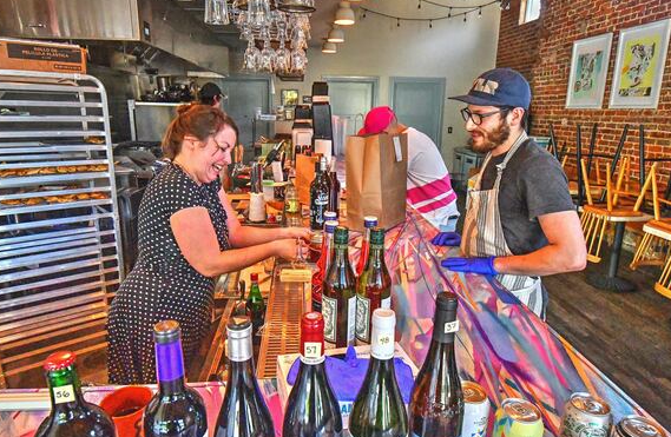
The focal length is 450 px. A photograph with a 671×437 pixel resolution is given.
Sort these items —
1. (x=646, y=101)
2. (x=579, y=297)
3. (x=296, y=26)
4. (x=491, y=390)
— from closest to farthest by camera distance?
(x=491, y=390), (x=296, y=26), (x=579, y=297), (x=646, y=101)

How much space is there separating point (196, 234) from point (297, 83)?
356 inches

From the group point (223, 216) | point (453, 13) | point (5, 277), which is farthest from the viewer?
point (453, 13)

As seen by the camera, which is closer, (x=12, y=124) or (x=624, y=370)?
(x=624, y=370)

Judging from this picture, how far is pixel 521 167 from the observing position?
1.57 meters

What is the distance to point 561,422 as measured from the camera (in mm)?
654

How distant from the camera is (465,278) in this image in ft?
4.76

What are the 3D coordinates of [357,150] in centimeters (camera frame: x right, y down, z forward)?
(8, -26, 168)

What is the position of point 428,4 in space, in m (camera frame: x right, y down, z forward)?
(1.96, -4.51, 9.44)

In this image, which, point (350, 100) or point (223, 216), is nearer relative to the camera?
point (223, 216)

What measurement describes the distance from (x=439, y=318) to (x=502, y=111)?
1281mm

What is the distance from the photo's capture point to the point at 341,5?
5.72 m

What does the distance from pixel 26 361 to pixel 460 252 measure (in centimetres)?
274

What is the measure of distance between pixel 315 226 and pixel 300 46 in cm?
203

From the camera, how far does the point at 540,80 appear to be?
751 cm

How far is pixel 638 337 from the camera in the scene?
331 cm

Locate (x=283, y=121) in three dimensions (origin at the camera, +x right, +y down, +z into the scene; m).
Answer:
(-0.78, -1.45, 6.73)

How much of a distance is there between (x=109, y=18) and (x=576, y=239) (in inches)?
151

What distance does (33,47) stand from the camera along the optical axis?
7.85 feet

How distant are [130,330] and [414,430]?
4.45 feet

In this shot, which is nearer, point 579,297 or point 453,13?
point 579,297

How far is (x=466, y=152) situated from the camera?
883cm

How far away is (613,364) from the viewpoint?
2.97m
